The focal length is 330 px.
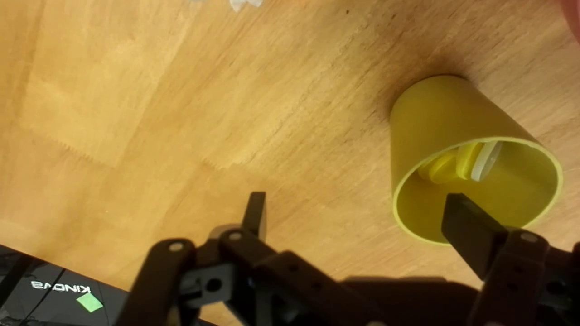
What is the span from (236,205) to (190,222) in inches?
2.27

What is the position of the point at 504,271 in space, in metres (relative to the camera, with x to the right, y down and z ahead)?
(0.058, 0.029, 0.091)

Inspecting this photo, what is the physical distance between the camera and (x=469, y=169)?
0.19 m

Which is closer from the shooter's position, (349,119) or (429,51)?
(429,51)

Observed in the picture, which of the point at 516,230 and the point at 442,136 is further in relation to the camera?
the point at 442,136

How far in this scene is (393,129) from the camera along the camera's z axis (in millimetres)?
208

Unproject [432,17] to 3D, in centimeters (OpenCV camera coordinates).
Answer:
(8.0, -8.4, 19.0)

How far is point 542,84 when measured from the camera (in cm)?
21.1

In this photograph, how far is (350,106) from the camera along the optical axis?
0.763 ft

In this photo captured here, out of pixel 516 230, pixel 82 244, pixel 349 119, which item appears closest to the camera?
pixel 516 230

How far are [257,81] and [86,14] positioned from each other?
11.1cm

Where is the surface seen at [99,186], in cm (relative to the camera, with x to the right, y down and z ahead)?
(-17.8, 2.0, 31.0)

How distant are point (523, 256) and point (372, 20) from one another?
0.15 meters

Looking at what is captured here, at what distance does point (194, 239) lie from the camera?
35.2cm

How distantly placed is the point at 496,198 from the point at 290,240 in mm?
201

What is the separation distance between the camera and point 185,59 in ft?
0.72

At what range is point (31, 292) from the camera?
1.33m

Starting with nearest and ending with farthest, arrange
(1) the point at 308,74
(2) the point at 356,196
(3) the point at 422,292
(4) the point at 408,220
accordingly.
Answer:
(3) the point at 422,292, (4) the point at 408,220, (1) the point at 308,74, (2) the point at 356,196

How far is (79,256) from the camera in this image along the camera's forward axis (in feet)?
1.30

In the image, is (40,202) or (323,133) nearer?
(323,133)

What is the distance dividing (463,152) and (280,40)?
0.411 feet

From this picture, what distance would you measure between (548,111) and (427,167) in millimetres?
96

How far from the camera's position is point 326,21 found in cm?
19.6
